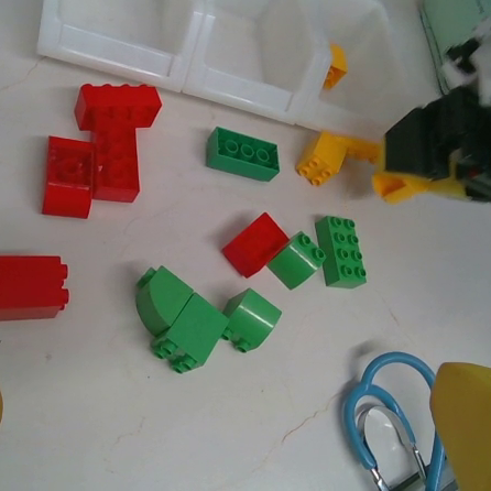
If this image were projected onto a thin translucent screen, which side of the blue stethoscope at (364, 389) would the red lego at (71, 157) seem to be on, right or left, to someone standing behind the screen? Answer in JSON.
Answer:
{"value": "right"}
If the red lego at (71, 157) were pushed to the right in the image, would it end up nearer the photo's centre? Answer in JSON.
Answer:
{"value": "yes"}
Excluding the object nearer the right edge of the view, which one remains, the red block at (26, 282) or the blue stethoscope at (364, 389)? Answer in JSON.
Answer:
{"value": "the red block"}
